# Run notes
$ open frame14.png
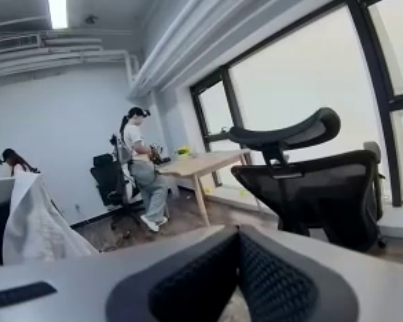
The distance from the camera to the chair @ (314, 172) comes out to 0.58 meters.
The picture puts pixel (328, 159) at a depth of 0.53 meters.
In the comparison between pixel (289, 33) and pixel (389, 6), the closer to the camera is pixel (389, 6).
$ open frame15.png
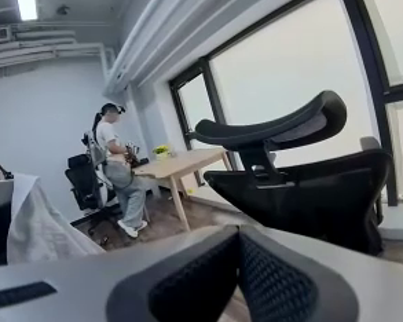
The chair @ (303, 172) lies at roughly 0.42 meters from the camera.
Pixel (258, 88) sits 1.81 meters from the camera.
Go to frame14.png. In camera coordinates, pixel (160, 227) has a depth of 2.63 meters.
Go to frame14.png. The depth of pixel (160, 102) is 3.56 meters.
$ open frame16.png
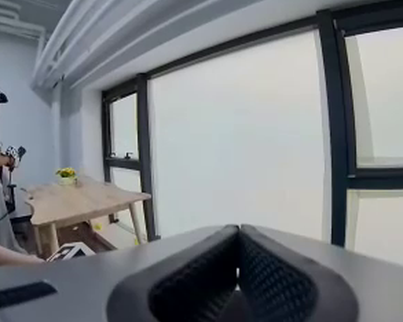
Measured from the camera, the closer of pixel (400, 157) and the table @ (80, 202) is pixel (400, 157).
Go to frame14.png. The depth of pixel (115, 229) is 2.92 meters.
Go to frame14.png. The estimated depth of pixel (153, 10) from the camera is 2.70 meters.
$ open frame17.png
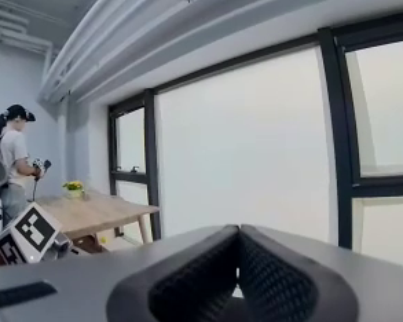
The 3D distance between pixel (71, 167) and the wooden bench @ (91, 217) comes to 1.83 meters.
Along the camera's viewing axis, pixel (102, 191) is 2.52 meters out.
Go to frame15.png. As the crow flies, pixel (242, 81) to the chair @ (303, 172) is 1.73 meters.
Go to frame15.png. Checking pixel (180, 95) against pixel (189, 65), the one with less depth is pixel (189, 65).
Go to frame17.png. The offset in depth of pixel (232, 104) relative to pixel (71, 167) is -1.43 meters.
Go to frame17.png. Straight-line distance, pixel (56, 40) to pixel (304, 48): 3.38 meters.
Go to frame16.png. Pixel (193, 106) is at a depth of 1.55 meters.
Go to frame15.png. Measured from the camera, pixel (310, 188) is 0.45 meters away.
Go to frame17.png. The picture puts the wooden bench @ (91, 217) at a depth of 1.39 meters.
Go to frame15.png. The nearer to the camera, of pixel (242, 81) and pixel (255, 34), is pixel (255, 34).
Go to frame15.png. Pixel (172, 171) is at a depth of 1.64 meters.
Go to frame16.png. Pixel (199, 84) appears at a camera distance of 1.49 meters.
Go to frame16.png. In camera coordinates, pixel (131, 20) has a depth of 1.25 meters.
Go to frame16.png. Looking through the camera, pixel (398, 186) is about 0.71 meters away.
